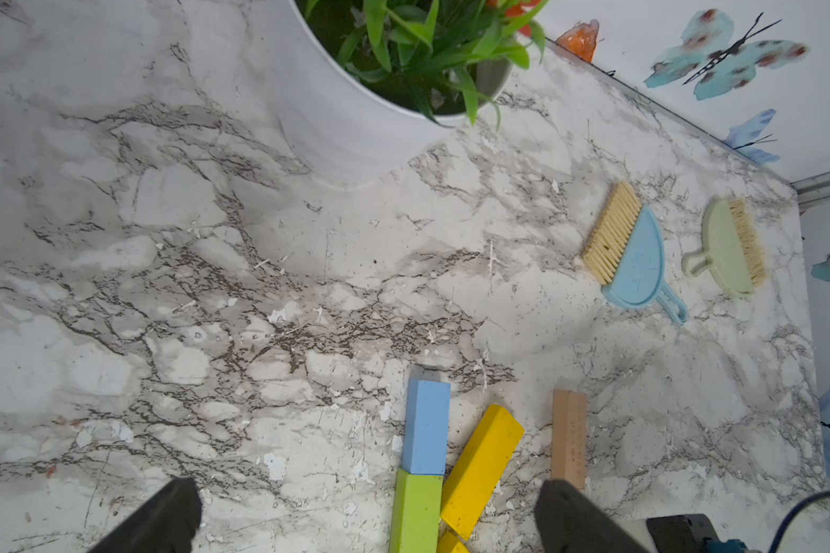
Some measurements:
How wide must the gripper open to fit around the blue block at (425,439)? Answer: 3.1 cm
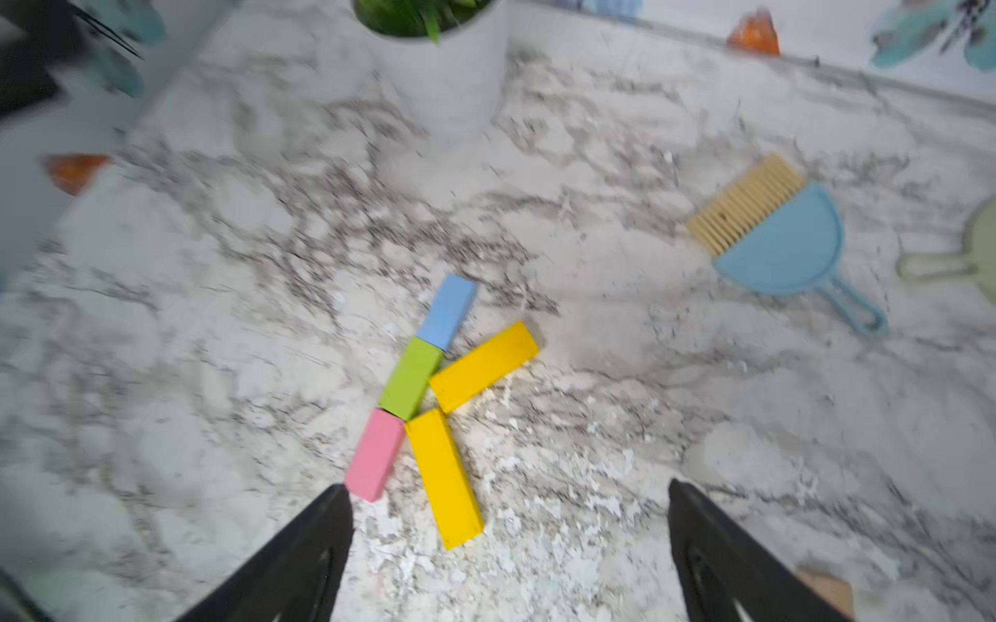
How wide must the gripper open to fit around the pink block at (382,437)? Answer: 3.1 cm
